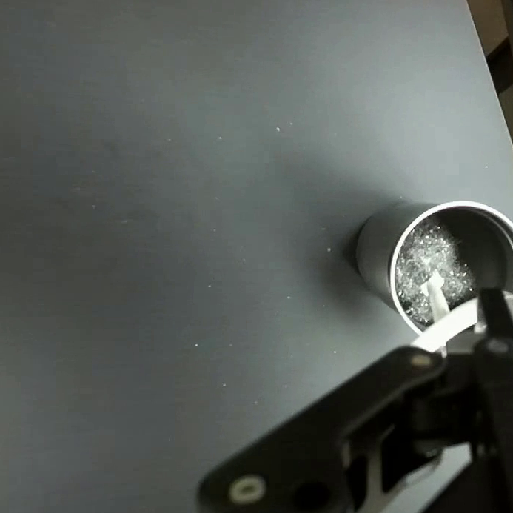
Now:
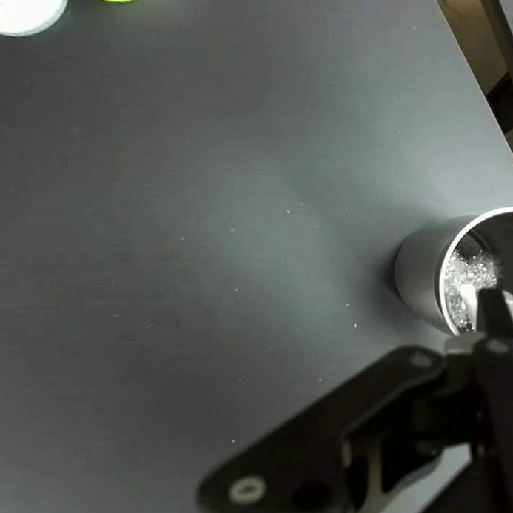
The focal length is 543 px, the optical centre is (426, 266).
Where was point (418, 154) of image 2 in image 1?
[411, 92]
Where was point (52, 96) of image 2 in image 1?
out of view
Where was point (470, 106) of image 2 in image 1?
[466, 54]
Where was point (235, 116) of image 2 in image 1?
[236, 25]
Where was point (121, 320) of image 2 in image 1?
[96, 210]
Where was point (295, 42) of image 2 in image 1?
out of view
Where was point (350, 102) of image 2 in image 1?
[352, 30]
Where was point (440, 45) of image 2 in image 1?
out of view
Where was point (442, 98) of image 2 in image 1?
[441, 42]
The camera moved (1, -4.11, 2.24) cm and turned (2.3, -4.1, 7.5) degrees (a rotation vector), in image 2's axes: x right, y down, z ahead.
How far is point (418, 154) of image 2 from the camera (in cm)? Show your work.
Match in image 1: (411, 92)
Lens distortion: small
Corrected for the turn = (411, 92) rotated by (-2.3, 4.1, -7.5) degrees = (429, 117)
Parallax in y = 117 - 154 = -37 px
Pixels from centre = 117 - 266 = -149 px
Depth = (focal length × move down - pixels from centre × move ahead) / parallax = (543 × (-4.11) - (-149) × 2.24) / (-37) = (-2231.73 - (-333.76)) / (-37) = -1897.97 / (-37) = 51.3 cm
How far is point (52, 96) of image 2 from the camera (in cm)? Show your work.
Match in image 1: out of view, so can't triangulate
Estimated depth ≈ 46.5 cm
